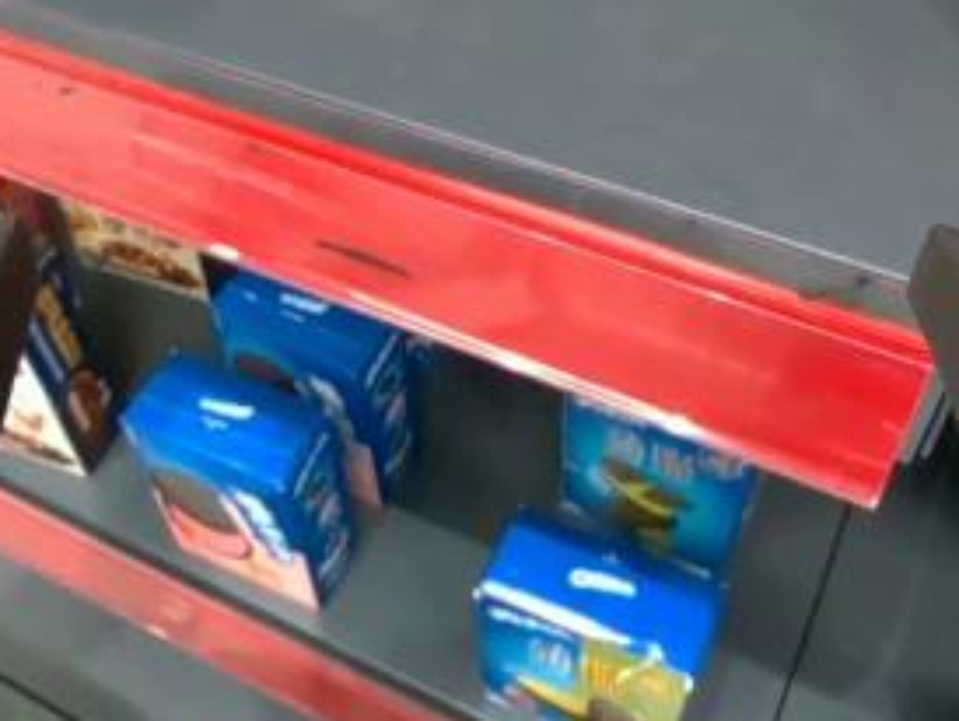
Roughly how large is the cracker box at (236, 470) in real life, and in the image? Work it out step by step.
Real size ≈ 13.7 cm
Edge pixels: (124, 417), (352, 525)
Size in pixels = sqrt((352 - 124)^2 + (525 - 417)^2) = 252 px
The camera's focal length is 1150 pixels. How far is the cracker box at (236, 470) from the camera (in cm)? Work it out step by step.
Distance = focal length * real size / size in pixels = 1150 * 13.7 / 252 = 62.5 cm
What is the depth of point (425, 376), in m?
0.69
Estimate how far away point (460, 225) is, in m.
0.27
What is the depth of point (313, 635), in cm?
63.6
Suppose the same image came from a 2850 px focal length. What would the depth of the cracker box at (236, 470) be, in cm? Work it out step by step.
Distance = focal length * real size / size in pixels = 2850 * 13.7 / 252 = 154.9 cm
